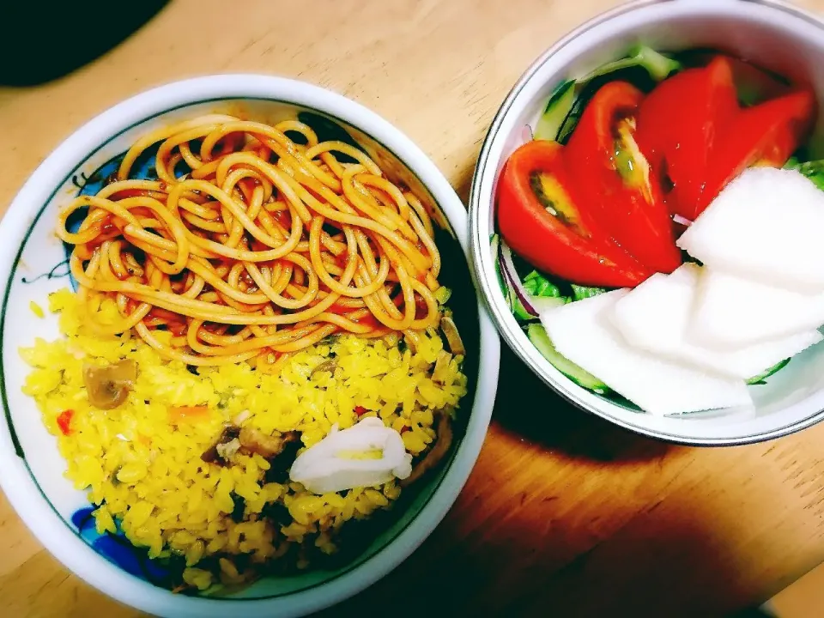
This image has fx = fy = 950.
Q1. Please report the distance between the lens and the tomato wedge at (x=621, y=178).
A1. 0.300 meters.

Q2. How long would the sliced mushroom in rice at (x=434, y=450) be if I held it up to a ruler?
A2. 0.032 meters.

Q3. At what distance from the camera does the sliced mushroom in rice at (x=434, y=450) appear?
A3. 0.354 meters.

